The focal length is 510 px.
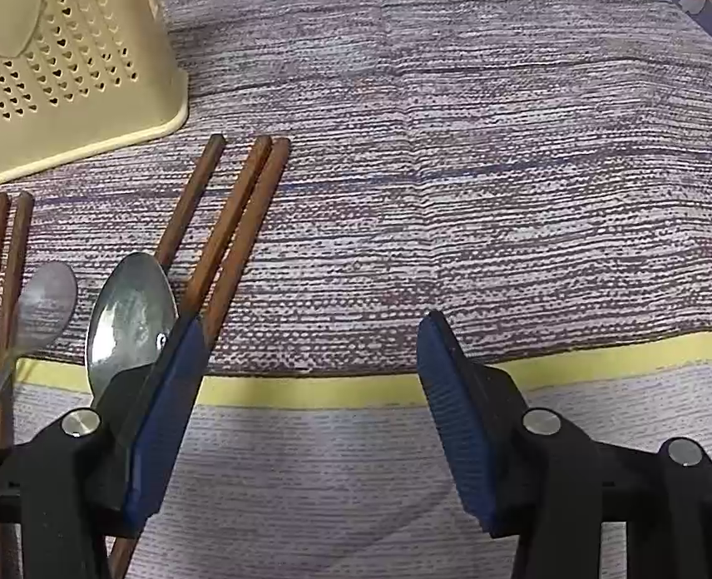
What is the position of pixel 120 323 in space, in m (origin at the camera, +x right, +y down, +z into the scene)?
(-0.073, 0.013, 0.149)

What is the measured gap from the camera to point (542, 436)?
81mm

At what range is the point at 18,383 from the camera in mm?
168

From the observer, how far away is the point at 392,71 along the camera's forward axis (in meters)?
0.250

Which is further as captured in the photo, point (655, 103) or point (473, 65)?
point (473, 65)

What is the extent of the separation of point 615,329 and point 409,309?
0.238 ft

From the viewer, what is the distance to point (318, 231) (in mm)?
198

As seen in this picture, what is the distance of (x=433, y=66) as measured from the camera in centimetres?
25.0

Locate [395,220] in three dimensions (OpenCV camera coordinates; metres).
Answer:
(0.015, -0.027, 0.197)

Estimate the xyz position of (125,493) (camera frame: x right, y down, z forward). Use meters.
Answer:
(-0.034, 0.033, 0.069)

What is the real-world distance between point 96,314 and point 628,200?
0.665 feet

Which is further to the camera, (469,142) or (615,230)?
(469,142)

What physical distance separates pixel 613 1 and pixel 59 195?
0.372m

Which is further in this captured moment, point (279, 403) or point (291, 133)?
point (291, 133)

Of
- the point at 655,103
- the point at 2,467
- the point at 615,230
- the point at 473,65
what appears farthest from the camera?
the point at 473,65

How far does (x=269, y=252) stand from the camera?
19.5cm

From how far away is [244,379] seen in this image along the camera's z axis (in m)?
0.167

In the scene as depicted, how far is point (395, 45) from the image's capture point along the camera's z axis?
0.867 ft

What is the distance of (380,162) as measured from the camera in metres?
0.216

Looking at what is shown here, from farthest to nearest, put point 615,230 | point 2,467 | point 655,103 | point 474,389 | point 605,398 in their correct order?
point 655,103 > point 615,230 > point 605,398 > point 474,389 > point 2,467

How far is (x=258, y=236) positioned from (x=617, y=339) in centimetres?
14.0

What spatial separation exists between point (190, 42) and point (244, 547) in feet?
0.970

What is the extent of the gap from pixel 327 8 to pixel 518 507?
31.5 centimetres
